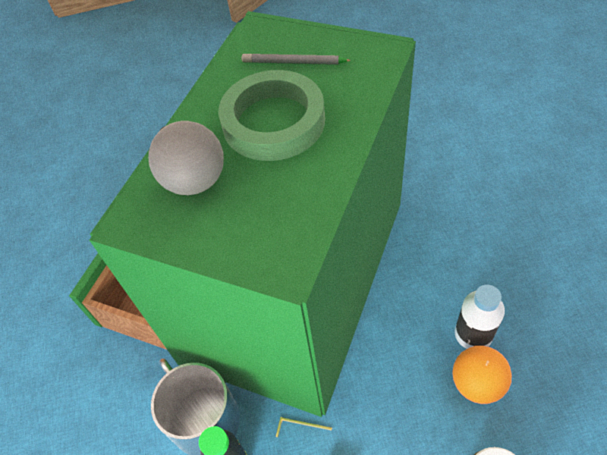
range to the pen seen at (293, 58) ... 63.7 centimetres.
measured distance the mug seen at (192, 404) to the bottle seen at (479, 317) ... 38.5 centimetres.
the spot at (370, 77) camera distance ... 62.1 centimetres.
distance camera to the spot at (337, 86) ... 61.8 centimetres.
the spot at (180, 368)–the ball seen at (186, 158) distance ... 30.5 centimetres.
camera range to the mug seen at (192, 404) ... 74.4 centimetres.
